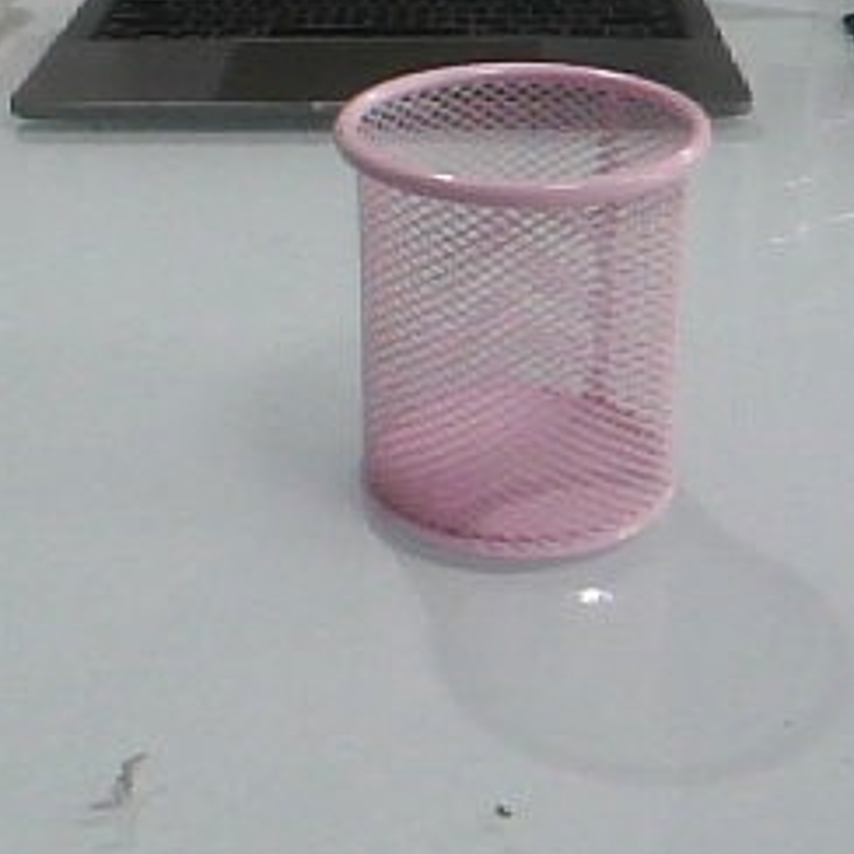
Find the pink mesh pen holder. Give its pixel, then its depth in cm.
(523, 225), 38.0 cm
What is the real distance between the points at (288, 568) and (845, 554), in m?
0.134
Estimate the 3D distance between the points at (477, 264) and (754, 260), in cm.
21.0
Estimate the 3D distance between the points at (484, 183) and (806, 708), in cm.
13.1
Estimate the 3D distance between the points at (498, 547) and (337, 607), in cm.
4.1
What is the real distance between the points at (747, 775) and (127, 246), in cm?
31.6
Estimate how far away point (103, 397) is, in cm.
49.1
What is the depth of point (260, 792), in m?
0.343
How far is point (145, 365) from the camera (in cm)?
51.0
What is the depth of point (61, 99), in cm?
69.9
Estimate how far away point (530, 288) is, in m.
0.386
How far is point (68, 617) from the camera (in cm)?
39.5
